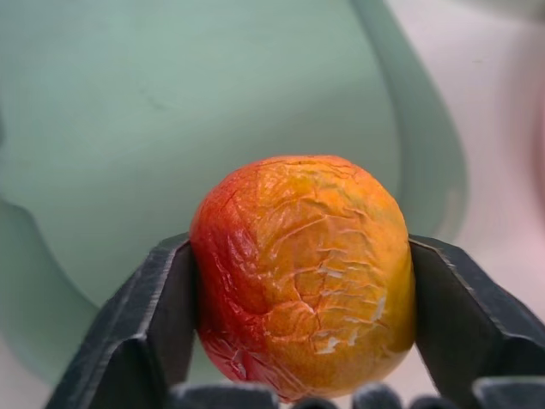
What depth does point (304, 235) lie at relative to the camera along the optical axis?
7.5cm

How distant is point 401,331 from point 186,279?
2.02 inches

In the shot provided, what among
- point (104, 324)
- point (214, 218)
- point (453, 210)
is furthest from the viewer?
point (453, 210)

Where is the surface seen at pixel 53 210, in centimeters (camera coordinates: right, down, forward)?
(-9.4, 0.3, 14.4)

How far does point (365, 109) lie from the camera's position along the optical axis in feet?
0.500

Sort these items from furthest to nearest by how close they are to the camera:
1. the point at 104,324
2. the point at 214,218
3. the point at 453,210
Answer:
the point at 453,210 > the point at 214,218 > the point at 104,324

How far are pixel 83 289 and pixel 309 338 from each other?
0.349ft

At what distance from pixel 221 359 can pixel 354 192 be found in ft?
0.170

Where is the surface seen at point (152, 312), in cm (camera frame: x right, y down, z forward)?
(-2.2, 1.9, 6.1)

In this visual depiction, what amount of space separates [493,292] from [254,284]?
47 millimetres

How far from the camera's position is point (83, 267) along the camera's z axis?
138mm

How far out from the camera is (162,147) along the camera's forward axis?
149 mm

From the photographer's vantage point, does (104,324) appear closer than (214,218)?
Yes

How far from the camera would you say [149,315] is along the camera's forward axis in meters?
0.060

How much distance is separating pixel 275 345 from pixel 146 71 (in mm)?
140

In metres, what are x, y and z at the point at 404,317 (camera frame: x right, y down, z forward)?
(0.031, 0.026, 0.079)

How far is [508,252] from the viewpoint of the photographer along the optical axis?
13.6 centimetres

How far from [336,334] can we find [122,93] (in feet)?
0.468

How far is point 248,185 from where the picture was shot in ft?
0.263

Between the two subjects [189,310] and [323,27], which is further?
[323,27]

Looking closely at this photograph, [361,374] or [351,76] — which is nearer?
[361,374]

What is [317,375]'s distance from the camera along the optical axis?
0.234 ft

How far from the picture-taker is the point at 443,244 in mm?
80
